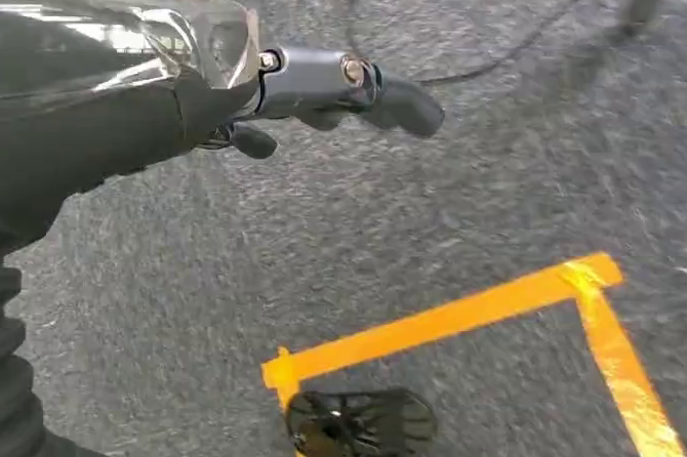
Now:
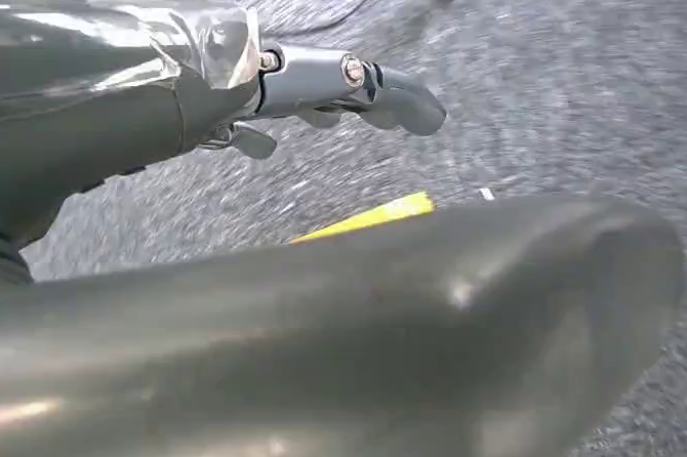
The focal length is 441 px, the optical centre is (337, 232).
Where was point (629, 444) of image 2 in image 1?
out of view
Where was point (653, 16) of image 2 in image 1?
out of view
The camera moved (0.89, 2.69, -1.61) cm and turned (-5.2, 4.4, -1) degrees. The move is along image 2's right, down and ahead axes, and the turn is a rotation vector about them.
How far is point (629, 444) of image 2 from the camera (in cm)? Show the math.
Same point in image 1: out of view, so can't triangulate
Estimated depth ~ 51.7 cm
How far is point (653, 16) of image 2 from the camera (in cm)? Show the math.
Same point in image 1: out of view, so can't triangulate
Estimated depth ~ 50.8 cm
